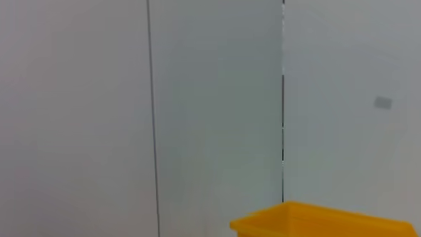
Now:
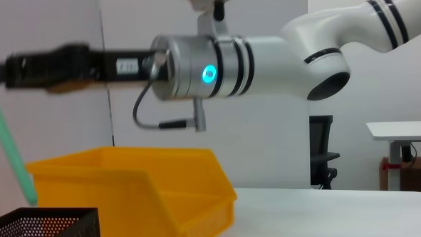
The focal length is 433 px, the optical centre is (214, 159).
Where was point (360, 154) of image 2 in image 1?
out of view
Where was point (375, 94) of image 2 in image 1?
out of view
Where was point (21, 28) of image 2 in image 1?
[224, 89]
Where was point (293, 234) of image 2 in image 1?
out of view
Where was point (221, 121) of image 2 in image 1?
[401, 173]
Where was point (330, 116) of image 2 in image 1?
out of view
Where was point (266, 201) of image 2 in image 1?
out of view
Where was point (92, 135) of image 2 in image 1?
[267, 177]
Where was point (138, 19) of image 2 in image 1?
[320, 68]
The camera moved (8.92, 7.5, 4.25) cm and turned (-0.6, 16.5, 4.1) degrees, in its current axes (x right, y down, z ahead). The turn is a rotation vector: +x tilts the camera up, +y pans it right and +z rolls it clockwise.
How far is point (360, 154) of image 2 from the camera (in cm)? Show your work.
Match in image 1: out of view, so can't triangulate
Depth ≈ 263.3 cm
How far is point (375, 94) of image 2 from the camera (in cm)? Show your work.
Match in image 1: out of view, so can't triangulate
Depth ≈ 254.5 cm
